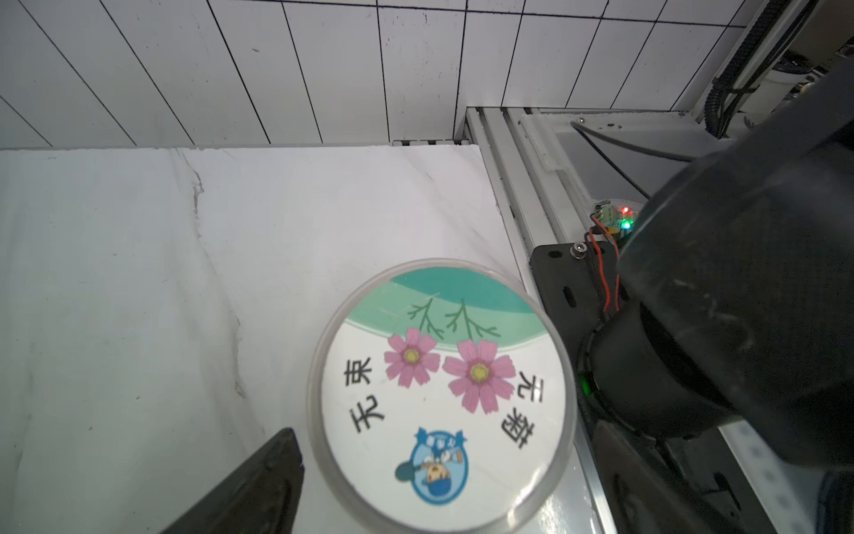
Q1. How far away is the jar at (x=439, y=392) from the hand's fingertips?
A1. 1.8 cm.

